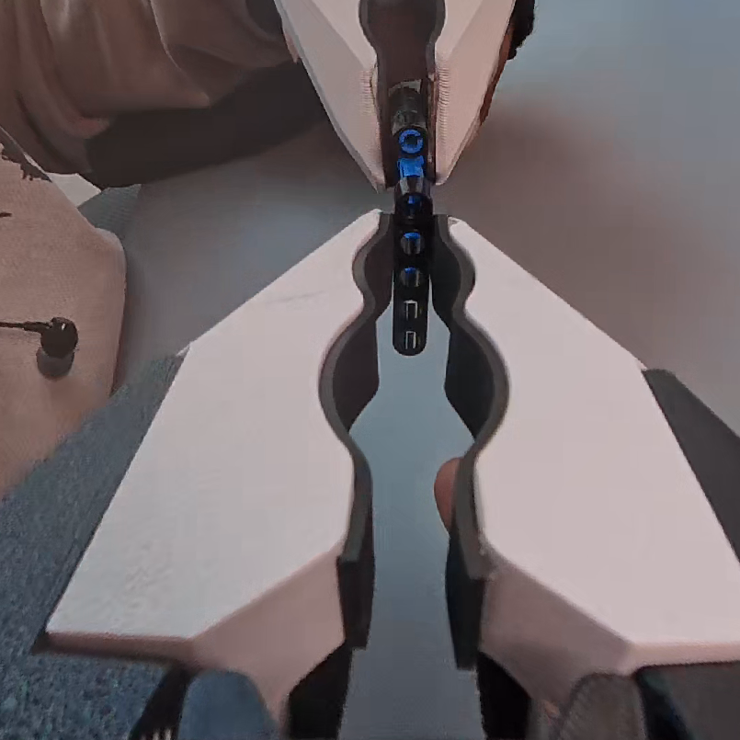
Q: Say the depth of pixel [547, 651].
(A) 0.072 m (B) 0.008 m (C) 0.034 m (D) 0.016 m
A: (A)
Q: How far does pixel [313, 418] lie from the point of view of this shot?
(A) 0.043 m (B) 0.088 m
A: (B)
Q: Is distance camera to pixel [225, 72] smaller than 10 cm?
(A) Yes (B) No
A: (B)
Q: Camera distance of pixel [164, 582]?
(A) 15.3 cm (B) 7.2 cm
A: (B)
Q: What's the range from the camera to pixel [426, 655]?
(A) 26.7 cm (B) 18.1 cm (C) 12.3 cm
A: (B)
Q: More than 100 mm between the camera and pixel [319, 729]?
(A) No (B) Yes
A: (B)
